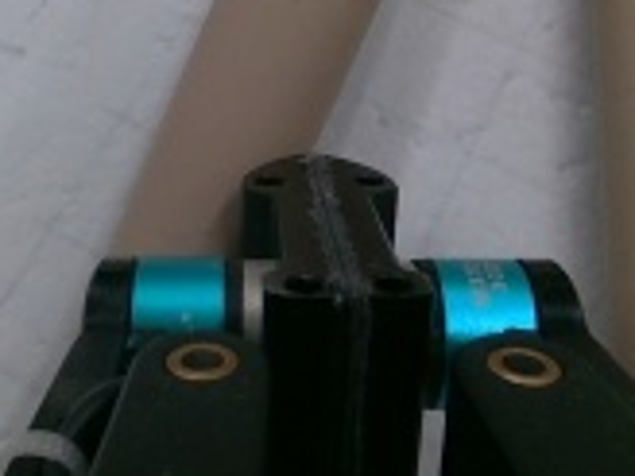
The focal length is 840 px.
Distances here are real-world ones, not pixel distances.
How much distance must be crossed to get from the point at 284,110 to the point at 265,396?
0.044 metres

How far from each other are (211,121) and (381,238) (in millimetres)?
27

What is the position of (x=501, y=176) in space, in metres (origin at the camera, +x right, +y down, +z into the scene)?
(0.026, -0.009, 0.125)

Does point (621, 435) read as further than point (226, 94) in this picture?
No

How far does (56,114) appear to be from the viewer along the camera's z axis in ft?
0.407

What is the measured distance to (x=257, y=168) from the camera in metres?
0.089

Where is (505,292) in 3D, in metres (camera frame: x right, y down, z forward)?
(0.016, 0.005, 0.077)

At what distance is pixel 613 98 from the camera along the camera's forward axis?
11.8 cm

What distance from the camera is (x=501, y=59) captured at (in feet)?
0.427

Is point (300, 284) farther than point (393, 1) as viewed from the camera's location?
No

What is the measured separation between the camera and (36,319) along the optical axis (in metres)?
0.115

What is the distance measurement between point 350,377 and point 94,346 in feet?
0.071

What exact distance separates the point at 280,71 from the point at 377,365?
41 millimetres

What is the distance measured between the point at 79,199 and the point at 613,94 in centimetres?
7.6

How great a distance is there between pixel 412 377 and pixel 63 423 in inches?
1.14

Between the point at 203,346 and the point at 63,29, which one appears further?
the point at 63,29

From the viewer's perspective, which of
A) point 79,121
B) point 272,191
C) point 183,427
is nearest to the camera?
point 183,427

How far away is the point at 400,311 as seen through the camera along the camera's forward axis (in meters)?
0.072

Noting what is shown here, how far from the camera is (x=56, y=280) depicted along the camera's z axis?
11.7 centimetres

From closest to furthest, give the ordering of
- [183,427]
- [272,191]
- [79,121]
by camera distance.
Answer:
[183,427], [272,191], [79,121]

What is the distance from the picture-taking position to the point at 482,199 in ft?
0.405

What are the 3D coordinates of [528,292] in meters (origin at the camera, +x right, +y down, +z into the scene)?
(0.018, 0.005, 0.078)

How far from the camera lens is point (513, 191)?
0.407 ft
